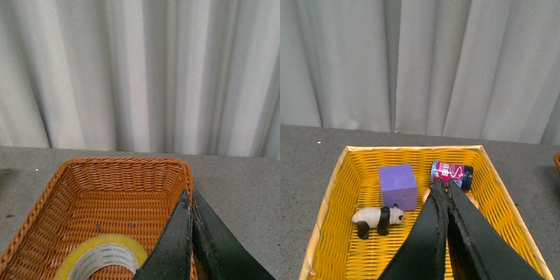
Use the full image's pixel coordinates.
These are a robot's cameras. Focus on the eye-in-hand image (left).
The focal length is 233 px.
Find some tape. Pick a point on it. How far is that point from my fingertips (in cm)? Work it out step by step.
Where the fingertips would meet: at (183, 194), depth ≈ 10.0 cm
Tape: at (104, 259), depth ≈ 31.6 cm
Forward = object depth - fingertip depth = 31.6 - 10.0 = 21.6 cm
Right of the fingertips ≈ -9.1 cm
Down from the fingertips ≈ 13.8 cm
Distance = √(forward² + right² + down²) = √(21.6² + (-9.1)² + 13.8²) = 27.2 cm
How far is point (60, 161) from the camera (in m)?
0.563
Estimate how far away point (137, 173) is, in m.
0.454
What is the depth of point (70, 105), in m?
0.530
